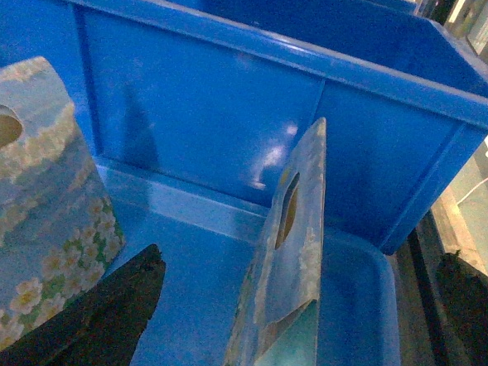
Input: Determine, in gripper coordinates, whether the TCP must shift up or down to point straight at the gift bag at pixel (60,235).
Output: down
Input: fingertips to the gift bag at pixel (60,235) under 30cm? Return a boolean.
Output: true
